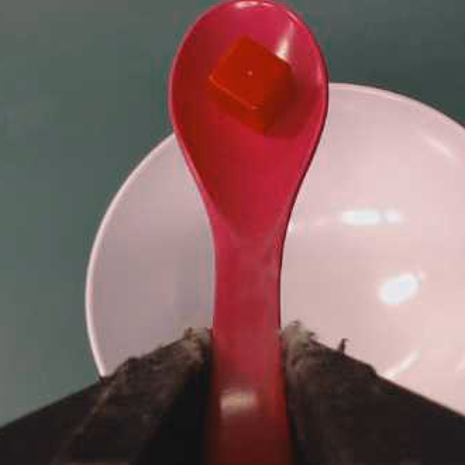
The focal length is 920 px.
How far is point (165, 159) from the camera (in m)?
0.340
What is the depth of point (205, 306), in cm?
36.5
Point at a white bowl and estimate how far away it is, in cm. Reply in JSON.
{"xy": [412, 262], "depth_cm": 36.6}
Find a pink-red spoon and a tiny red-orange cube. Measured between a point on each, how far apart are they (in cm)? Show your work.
Pink-red spoon: pixel (250, 171), depth ~ 17.4 cm
Tiny red-orange cube: pixel (250, 79), depth ~ 17.3 cm
Difference in the image plane ~ 1.7 cm
Depth difference = 17.4 - 17.3 = 0.1 cm
Distance = sqrt(difference in the image plane**2 + depth difference**2) = sqrt(1.7**2 + 0.1**2) = 1.7 cm
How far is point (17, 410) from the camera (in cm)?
38.2
